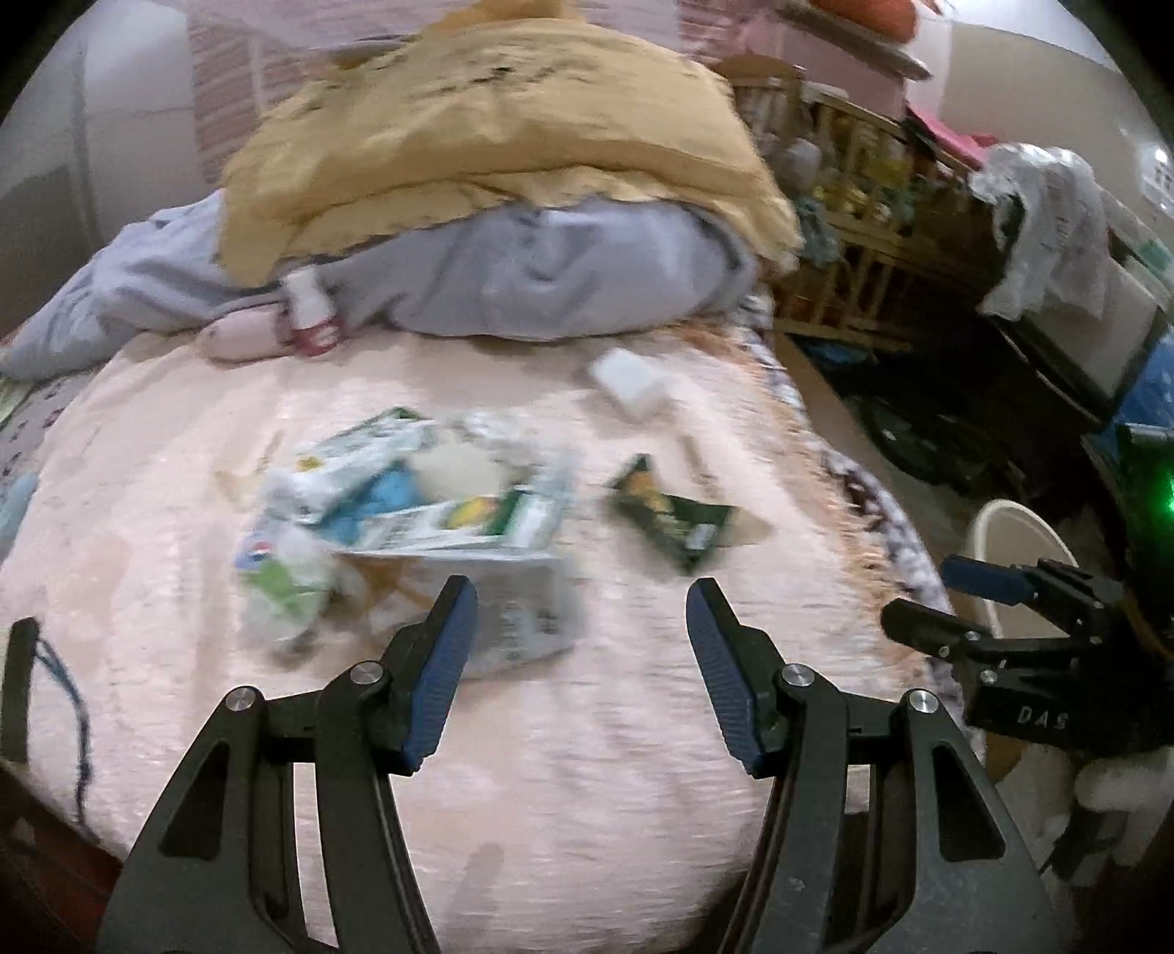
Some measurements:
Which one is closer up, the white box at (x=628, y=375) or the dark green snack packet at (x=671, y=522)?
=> That's the dark green snack packet.
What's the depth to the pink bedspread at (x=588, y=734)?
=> Somewhere near 19.8 centimetres.
